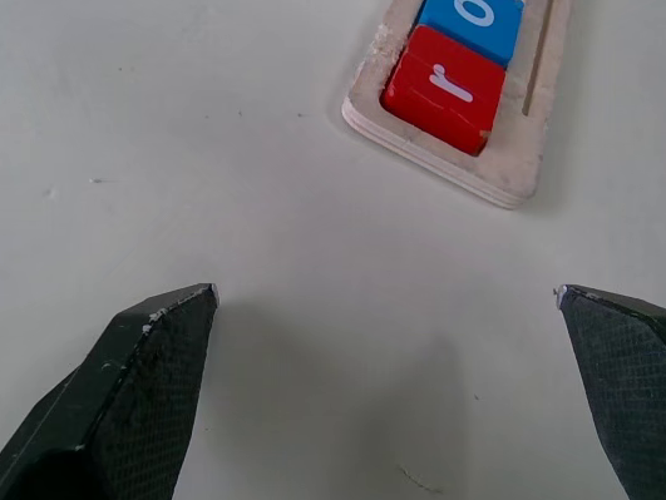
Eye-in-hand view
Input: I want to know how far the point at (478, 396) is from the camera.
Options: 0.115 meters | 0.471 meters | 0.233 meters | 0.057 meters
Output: 0.115 meters
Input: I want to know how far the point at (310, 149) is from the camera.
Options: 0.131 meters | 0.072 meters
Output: 0.131 meters
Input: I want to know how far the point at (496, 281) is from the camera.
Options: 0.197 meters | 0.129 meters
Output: 0.129 meters
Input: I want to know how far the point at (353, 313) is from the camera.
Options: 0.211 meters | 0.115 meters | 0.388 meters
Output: 0.115 meters
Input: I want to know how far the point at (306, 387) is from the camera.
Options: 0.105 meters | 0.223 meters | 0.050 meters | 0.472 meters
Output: 0.105 meters
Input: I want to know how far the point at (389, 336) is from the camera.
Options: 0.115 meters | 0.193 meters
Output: 0.115 meters
